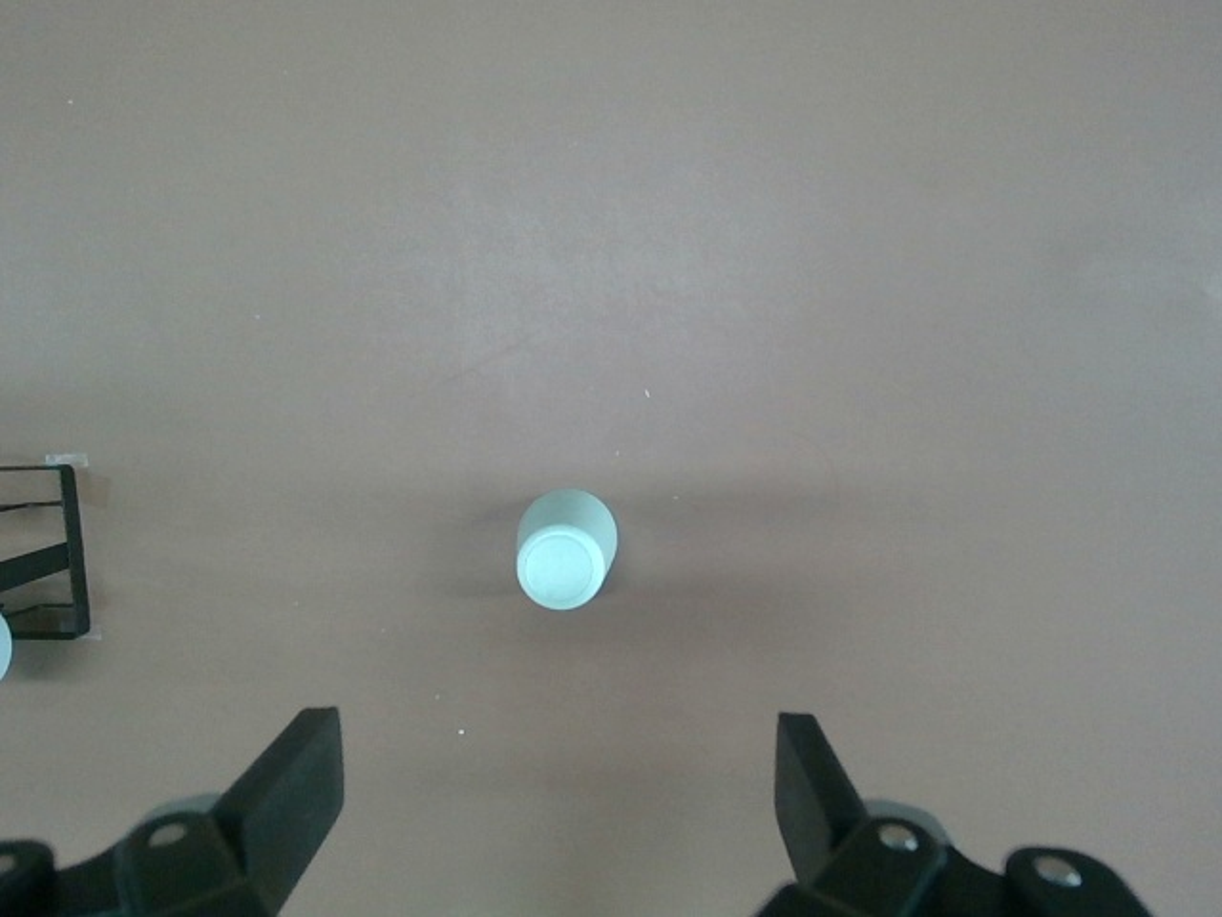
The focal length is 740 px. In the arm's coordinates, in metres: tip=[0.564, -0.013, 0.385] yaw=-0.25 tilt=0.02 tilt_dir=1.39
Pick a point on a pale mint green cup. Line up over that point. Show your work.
Pale mint green cup: pixel (566, 530)
Going straight down, the gripper lands at: (597, 491)
Gap right in the image: about -0.019 m
Gap up in the image: about -0.012 m
Image right, in the arm's axes = (cos(yaw), sin(yaw)) = (cos(-0.25), sin(-0.25)) = (0.969, -0.247)
Image up, in the arm's axes = (-sin(yaw), cos(yaw)) = (0.247, 0.969)
Move = gap right * image right + gap up * image up = -0.019 * (0.969, -0.247) + (-0.012) * (0.247, 0.969) = (-0.021, -0.007) m
New position = tip + move = (0.564, -0.013) + (-0.021, -0.007) = (0.543, -0.020) m
Distance to move = sqrt((-0.021)^2 + (-0.007)^2) = 0.022 m
Lined up to begin with (within 0.02 m)? 0.022 >= 0.02, so no
